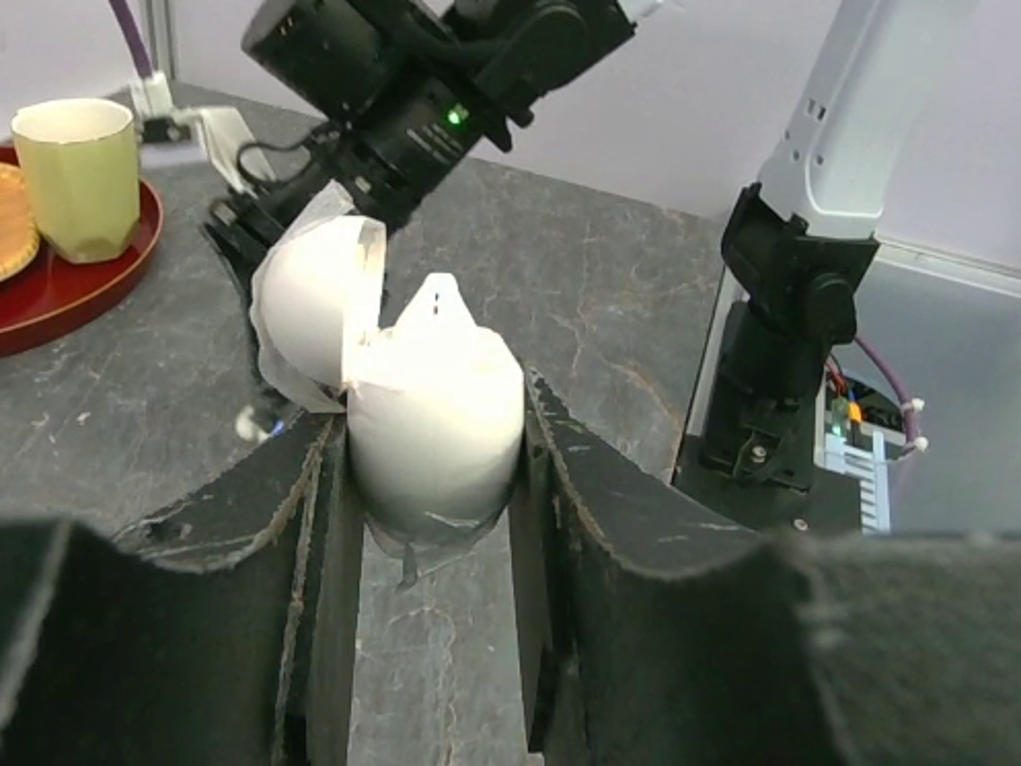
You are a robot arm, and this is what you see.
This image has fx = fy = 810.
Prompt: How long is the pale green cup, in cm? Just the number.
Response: 12.5

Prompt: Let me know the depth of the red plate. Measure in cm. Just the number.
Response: 59.1

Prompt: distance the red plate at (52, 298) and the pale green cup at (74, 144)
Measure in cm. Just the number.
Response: 11.7

